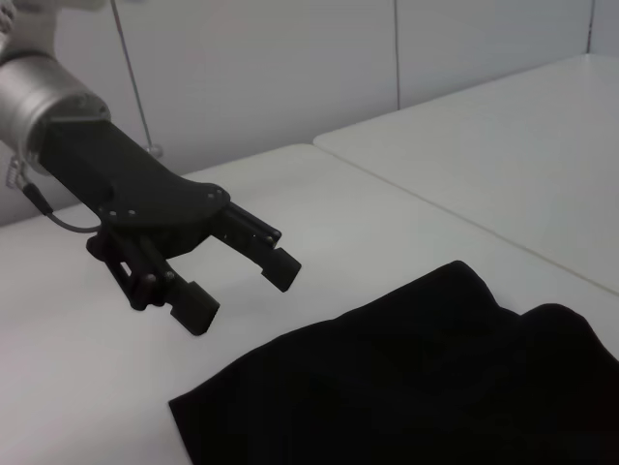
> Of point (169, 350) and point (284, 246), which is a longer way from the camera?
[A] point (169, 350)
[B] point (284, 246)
B
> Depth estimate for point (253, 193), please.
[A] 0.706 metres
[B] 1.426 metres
A
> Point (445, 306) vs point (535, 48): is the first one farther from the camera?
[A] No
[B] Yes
A
